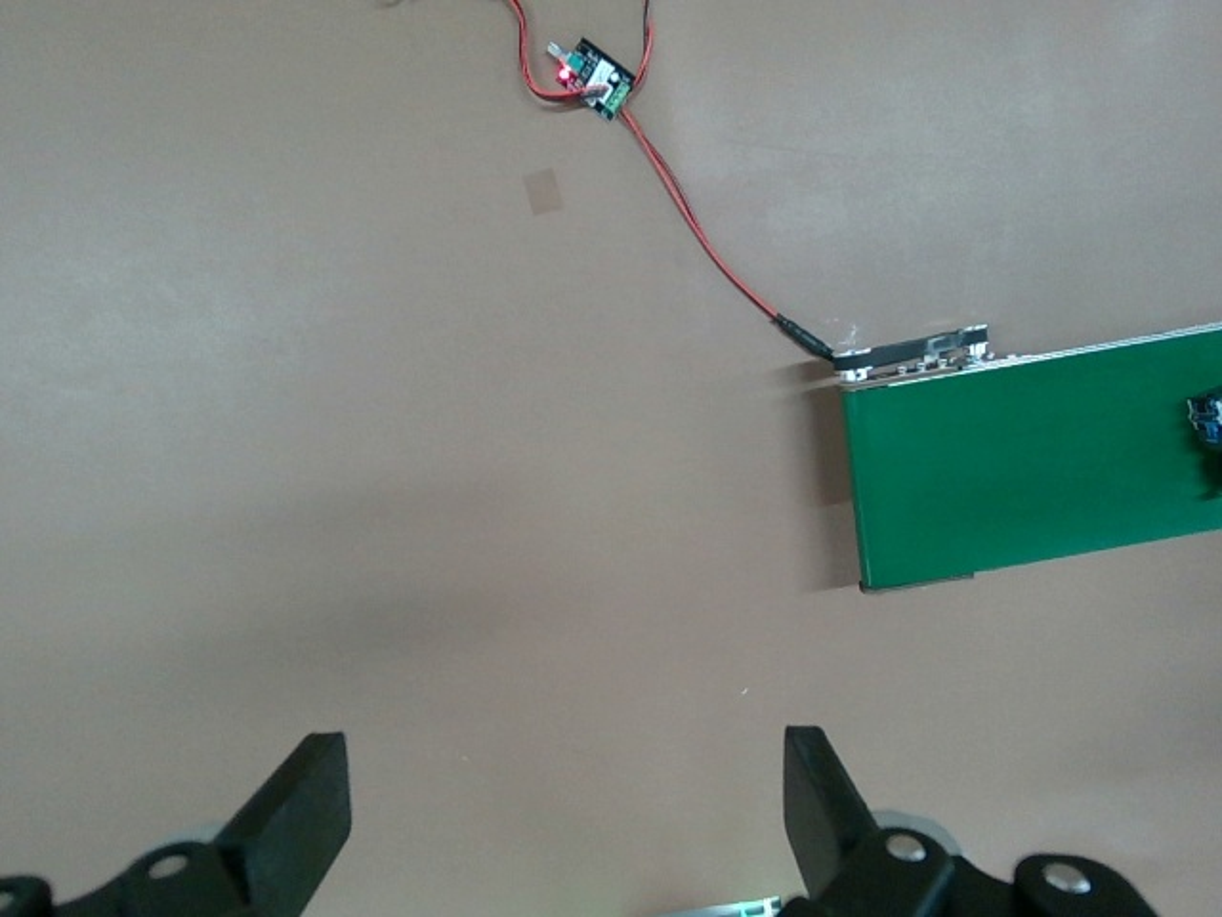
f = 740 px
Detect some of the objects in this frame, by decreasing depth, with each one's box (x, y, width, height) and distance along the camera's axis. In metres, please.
1. black metal bracket: [831, 325, 158, 59]; 0.537 m
2. green rectangular panel: [842, 325, 380, 263]; 0.529 m
3. small green circuit board: [550, 38, 86, 82]; 0.528 m

